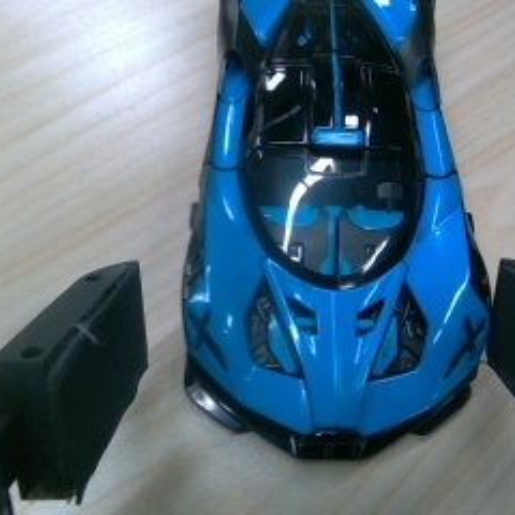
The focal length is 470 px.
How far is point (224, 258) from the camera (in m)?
0.105
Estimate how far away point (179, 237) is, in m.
0.134
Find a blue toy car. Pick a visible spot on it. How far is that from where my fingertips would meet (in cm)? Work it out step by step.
Where the fingertips would meet: pixel (312, 288), depth ≈ 11.4 cm
Blue toy car: pixel (337, 295), depth ≈ 10.2 cm
Ahead = object depth - fingertip depth = 10.2 - 11.4 = -1.2 cm
Right of the fingertips ≈ 0.5 cm
Down from the fingertips ≈ 0.1 cm
Straight-line distance = √(ahead² + right² + down²) = √((-1.2)² + 0.5² + 0.1²) = 1.3 cm
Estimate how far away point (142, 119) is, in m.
0.155
